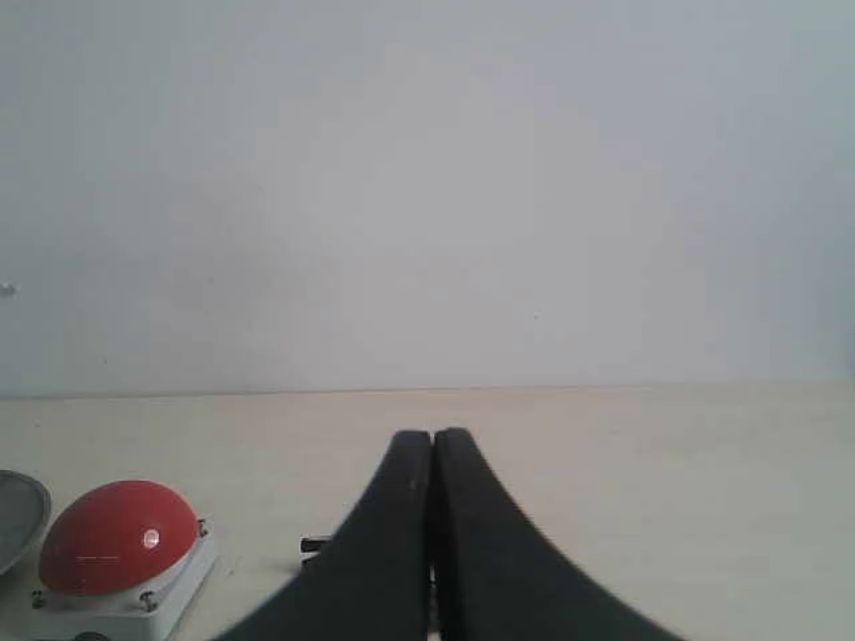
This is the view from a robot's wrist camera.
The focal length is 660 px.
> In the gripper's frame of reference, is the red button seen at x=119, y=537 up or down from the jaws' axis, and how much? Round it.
8 inches down
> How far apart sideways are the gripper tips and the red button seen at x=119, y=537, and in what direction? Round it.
7 inches to the left
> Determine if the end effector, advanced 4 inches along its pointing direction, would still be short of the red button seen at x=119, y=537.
Yes
